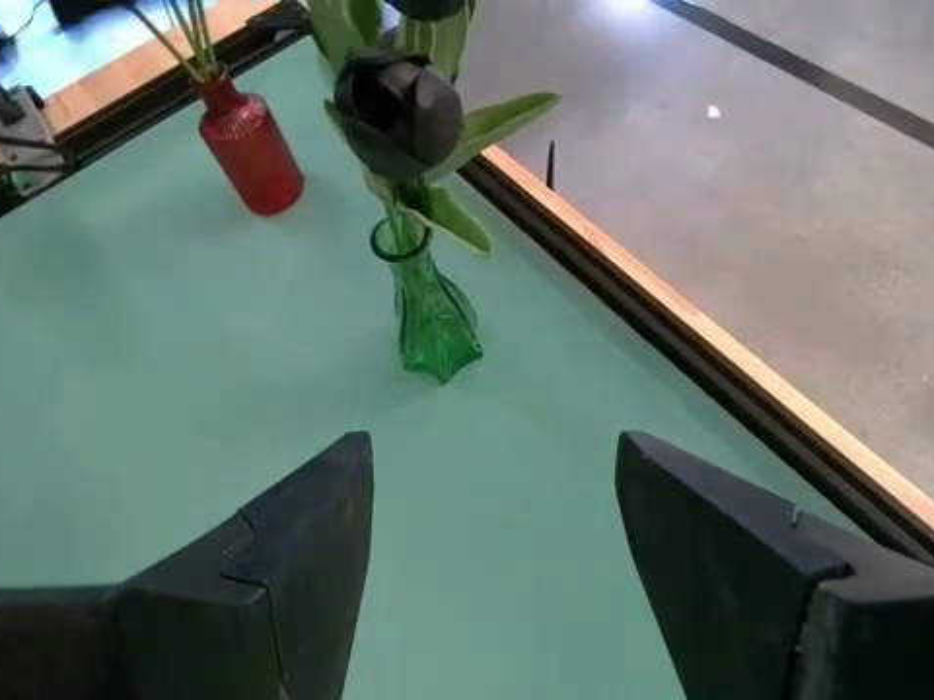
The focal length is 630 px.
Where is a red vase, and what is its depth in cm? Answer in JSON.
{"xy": [240, 133], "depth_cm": 49.4}
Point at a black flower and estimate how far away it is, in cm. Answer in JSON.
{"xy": [395, 100], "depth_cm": 15.1}
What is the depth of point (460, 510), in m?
0.404
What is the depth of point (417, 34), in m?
0.217
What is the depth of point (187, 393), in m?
0.483
